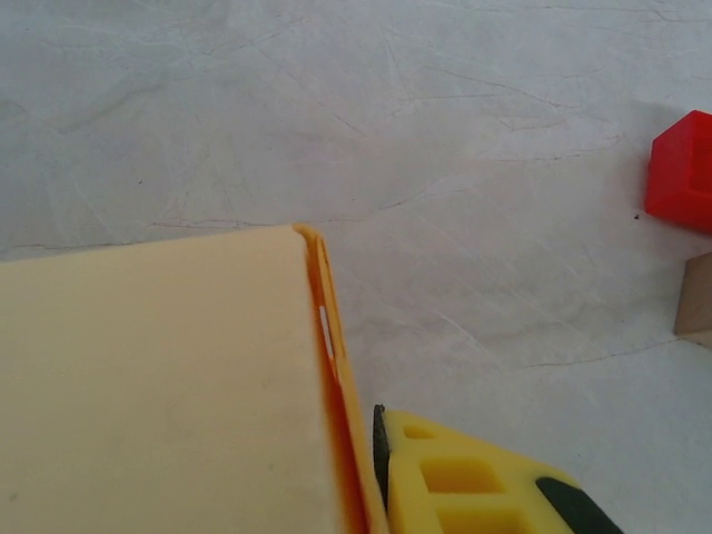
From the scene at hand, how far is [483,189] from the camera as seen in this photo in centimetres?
16.1

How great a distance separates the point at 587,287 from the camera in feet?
0.503

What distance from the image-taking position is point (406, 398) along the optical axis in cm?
14.1

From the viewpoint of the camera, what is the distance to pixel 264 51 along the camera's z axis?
0.171m

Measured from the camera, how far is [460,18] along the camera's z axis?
180 mm

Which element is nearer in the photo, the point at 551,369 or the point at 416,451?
the point at 416,451

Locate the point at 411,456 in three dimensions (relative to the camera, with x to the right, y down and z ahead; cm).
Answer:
(0.9, 2.9, 6.8)

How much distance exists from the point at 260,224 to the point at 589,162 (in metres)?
0.126

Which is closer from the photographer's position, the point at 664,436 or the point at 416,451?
the point at 416,451

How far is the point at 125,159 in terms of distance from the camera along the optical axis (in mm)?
157

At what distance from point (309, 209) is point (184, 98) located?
0.066 metres

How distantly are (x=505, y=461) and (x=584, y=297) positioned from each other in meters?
0.105

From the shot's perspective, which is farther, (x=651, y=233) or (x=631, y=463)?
(x=651, y=233)

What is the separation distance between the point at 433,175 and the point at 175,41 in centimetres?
11.4

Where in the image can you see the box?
(335, 356)

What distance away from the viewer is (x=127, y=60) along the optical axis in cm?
16.7

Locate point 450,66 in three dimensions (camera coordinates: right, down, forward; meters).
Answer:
(0.040, -0.081, 0.174)

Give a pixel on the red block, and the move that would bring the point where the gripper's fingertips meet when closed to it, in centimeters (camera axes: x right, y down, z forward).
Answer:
(681, 170), offset (10.9, -6.8, 5.2)

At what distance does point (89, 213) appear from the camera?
0.151m
